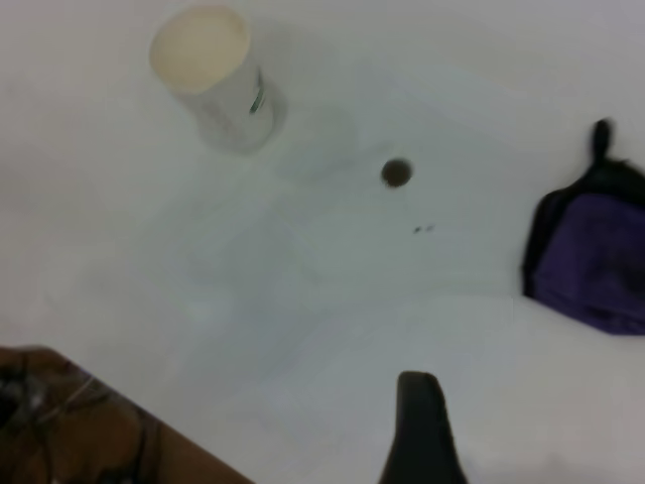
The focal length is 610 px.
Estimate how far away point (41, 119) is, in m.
0.660
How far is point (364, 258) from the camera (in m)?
0.526
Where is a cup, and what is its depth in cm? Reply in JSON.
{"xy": [217, 76], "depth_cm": 50.8}
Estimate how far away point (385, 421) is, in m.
0.470
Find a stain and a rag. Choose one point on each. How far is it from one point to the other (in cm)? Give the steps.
Stain: at (395, 171), depth ≈ 55.2 cm
Rag: at (590, 257), depth ≈ 46.5 cm
Offset in the image plane ≈ 15.4 cm
Depth offset = 55.2 − 46.5 = 8.7 cm
Straight-line distance = √(offset in the image plane² + depth offset²) = √(15.4² + 8.7²) = 17.7 cm
